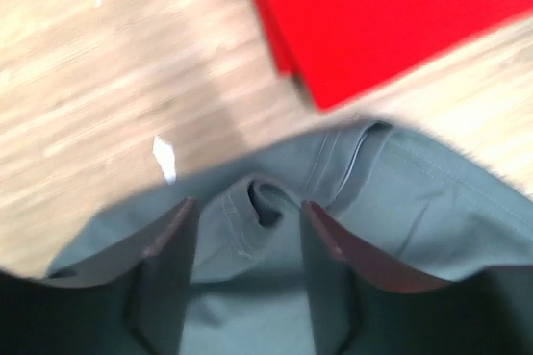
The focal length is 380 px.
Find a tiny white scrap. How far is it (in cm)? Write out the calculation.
Location: (163, 150)
Opposite edges: (156, 136), (175, 177)
Size in the image = √((175 − 156)² + (177 − 136)²) = 45 px
Physical size ≈ 2.7 cm
Depth = focal length × physical size ÷ size in the image = 380 × 2.7 ÷ 45 = 22.8 cm
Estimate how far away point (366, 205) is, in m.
0.226
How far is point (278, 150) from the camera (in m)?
0.224
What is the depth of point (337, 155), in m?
0.223
